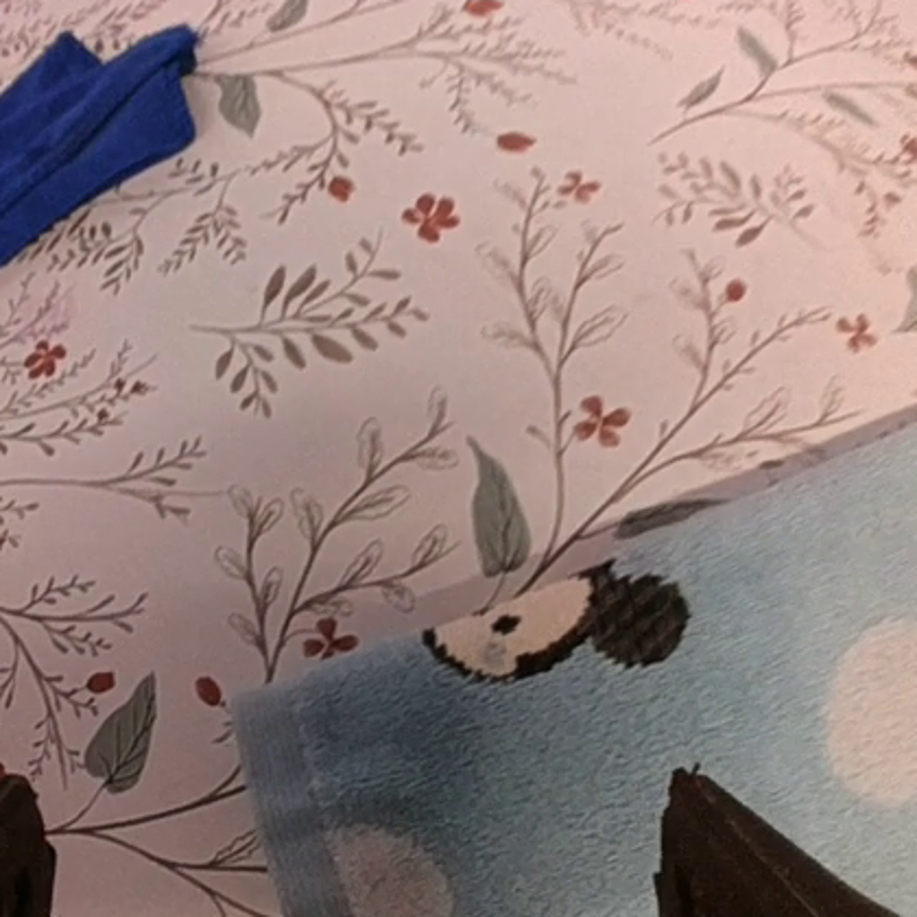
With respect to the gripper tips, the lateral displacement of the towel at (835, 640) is 11.1 centimeters to the right.
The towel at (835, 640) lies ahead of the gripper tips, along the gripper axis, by 4.8 centimeters.
